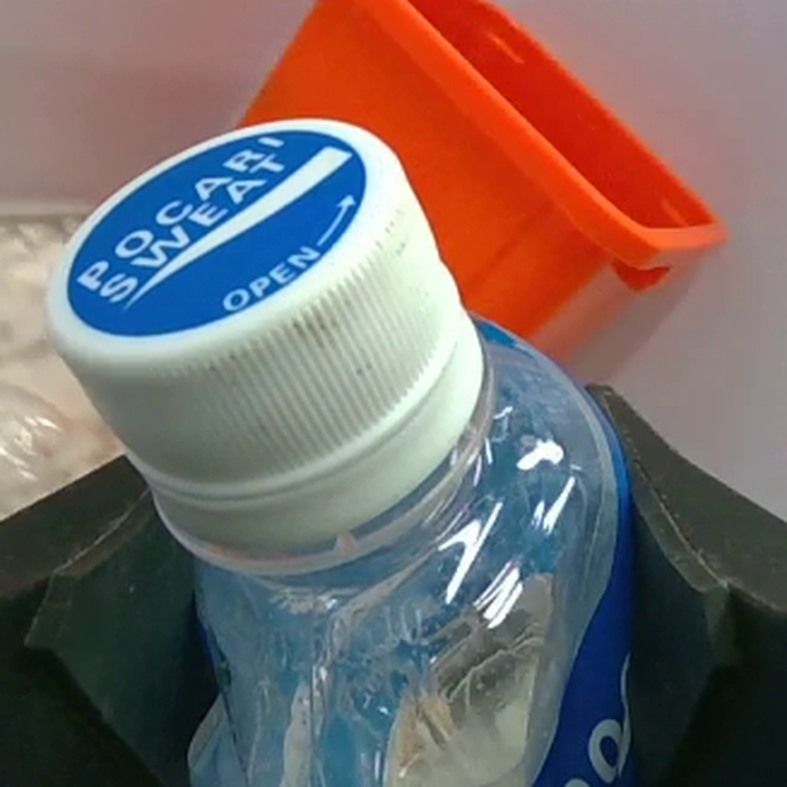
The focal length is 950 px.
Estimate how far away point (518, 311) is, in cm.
57.0
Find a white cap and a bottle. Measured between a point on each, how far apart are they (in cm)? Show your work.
White cap: at (261, 321), depth ≈ 7.2 cm
Bottle: at (391, 487), depth ≈ 8.4 cm
Offset across the image ≈ 1.8 cm
Depth offset = 8.4 - 7.2 = 1.2 cm
Total distance = √(offset across the image² + depth offset²) = √(1.8² + 1.2²) = 2.2 cm
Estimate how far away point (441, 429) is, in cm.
8.7
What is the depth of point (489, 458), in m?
0.10
